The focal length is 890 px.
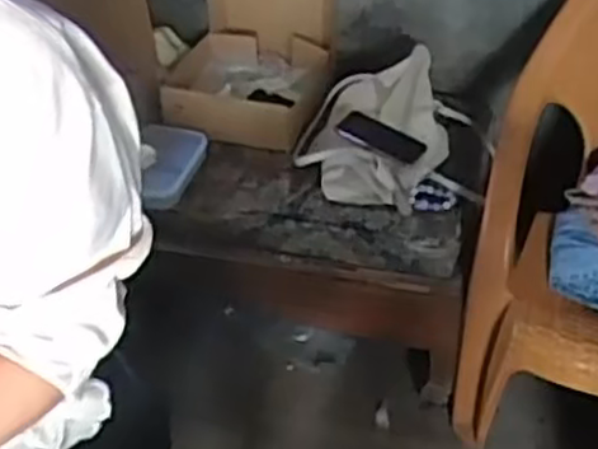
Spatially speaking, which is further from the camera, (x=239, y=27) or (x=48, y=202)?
(x=239, y=27)

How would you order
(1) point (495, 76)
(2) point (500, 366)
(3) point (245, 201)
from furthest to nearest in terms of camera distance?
(1) point (495, 76)
(3) point (245, 201)
(2) point (500, 366)

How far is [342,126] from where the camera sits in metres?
1.635

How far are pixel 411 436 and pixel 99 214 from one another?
119.8cm

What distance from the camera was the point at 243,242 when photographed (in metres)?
1.541

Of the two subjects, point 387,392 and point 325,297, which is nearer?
point 325,297

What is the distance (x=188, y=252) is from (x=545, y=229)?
2.091ft

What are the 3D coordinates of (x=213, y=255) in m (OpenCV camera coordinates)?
(-0.142, 0.050, 1.547)

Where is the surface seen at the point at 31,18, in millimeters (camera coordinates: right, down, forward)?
(-161, -125, 551)

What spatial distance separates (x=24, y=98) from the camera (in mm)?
534

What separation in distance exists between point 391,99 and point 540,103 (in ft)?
0.957

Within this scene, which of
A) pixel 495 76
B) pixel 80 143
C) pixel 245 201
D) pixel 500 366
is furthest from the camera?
pixel 495 76

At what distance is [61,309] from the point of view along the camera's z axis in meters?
0.617

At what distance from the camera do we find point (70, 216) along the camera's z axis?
583 mm

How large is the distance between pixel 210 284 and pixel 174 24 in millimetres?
612

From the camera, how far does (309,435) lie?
1644mm

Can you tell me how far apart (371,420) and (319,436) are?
11.2 cm

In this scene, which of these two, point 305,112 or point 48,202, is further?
point 305,112

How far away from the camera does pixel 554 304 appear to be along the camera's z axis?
1461 millimetres

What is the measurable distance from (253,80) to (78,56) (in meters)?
1.309

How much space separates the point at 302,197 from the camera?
1.580m

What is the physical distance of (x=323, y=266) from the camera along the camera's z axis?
152.8 centimetres

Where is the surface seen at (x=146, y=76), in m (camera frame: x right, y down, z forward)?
(-0.290, -0.284, 1.736)
